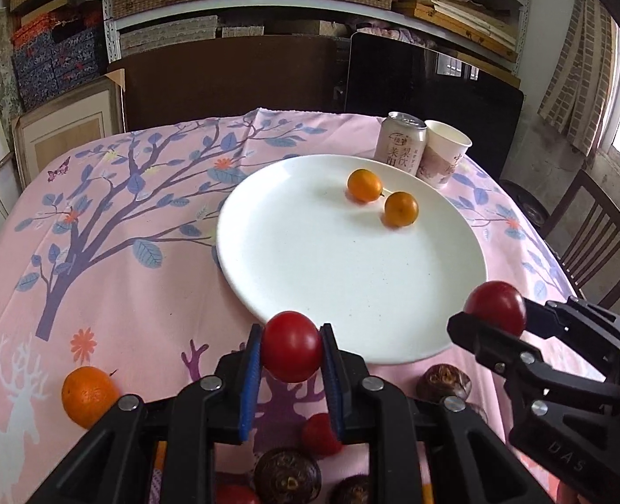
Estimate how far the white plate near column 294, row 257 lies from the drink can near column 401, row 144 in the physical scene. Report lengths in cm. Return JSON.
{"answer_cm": 20.3}
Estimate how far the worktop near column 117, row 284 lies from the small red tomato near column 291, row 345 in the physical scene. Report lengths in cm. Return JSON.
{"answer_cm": 19.7}
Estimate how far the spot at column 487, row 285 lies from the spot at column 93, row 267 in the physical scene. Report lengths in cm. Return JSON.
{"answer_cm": 32.3}
